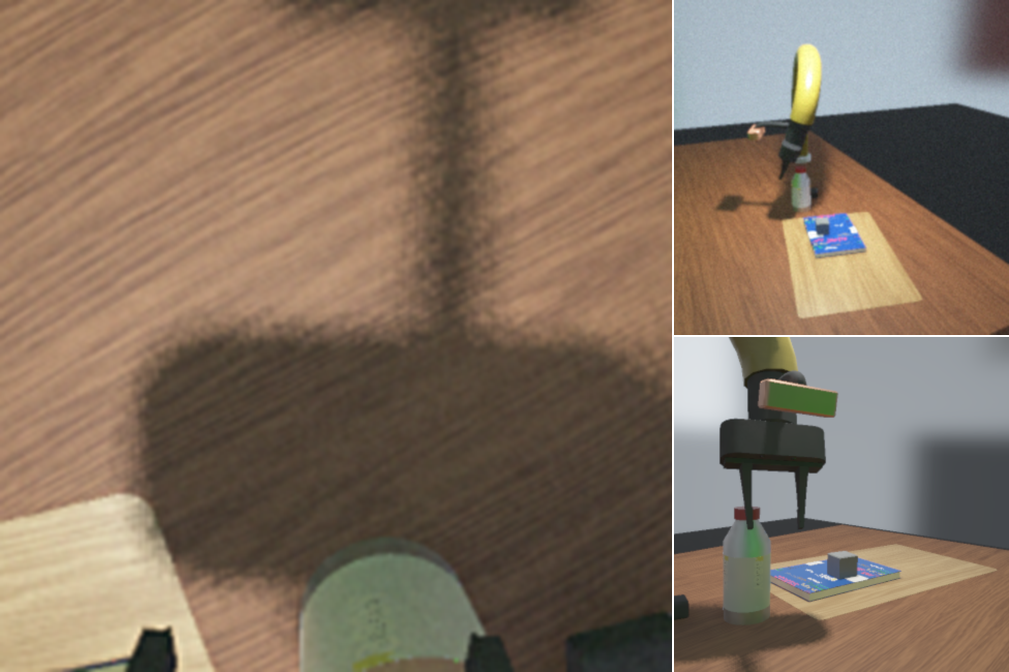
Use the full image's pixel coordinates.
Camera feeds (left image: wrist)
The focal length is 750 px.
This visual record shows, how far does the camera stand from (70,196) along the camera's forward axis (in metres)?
0.222

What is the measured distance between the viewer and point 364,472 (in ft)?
0.767

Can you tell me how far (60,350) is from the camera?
0.741 ft

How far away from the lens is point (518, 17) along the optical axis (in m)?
0.222

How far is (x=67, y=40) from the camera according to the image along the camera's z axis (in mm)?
217

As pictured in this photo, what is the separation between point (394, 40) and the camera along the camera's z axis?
0.221m

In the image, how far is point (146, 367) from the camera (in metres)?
0.228

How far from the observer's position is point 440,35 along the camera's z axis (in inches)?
8.72

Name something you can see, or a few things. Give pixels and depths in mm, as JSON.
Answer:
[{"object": "plug", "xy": [631, 666], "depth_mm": 222}]
